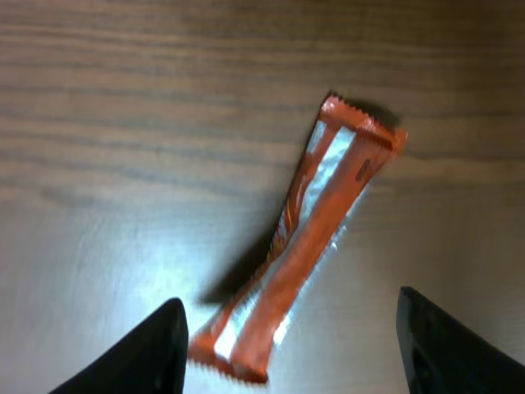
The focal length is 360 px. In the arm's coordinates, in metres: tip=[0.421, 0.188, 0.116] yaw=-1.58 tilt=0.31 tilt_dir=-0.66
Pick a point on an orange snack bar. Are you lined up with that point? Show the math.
Orange snack bar: pixel (354, 142)
Going straight down, the gripper lands at: (244, 214)
Error right in the image ~ 0.064 m
Error up in the image ~ 0.044 m
Image right, in the arm's axes = (cos(yaw), sin(yaw)) = (cos(-1.58), sin(-1.58)) = (-0.009, -1.000)
Image up, in the arm's axes = (-sin(yaw), cos(yaw)) = (1.000, -0.009)
Move = error right * image right + error up * image up = 0.064 * (-0.009, -1.000) + 0.044 * (1.000, -0.009) = (0.043, -0.064) m
New position = tip + move = (0.421, 0.188) + (0.043, -0.064) = (0.464, 0.124) m
Length of the move = sqrt(0.043**2 + (-0.064)**2) = 0.077 m
Lined up (within 0.02 m)? 0.077 >= 0.02, so no
